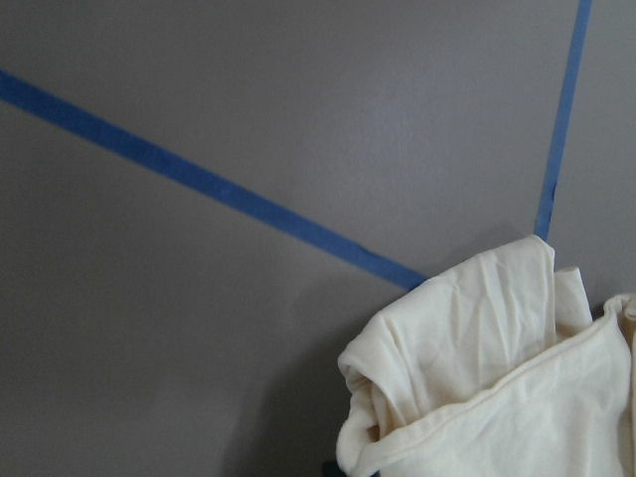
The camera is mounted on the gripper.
Question: Find the distance between the point at (x=311, y=458) and the camera. [cm]
Answer: 18.6 centimetres.

Question: Distance of the point at (x=392, y=423) from camera < 30 centimetres? Write 1 for yes and 0 for no.
Answer: 1

Question: What's the distance to the point at (x=560, y=16) from the camera position in cm?
Answer: 29.2 centimetres.

Question: Which would the camera see as farther away: the point at (x=194, y=377) or the point at (x=578, y=86)?
Answer: The point at (x=578, y=86).

Question: Range to the point at (x=495, y=377) in cm?
Answer: 21.1 centimetres.

Question: What is the depth value of the point at (x=230, y=213) in cm?
Answer: 19.4 centimetres.

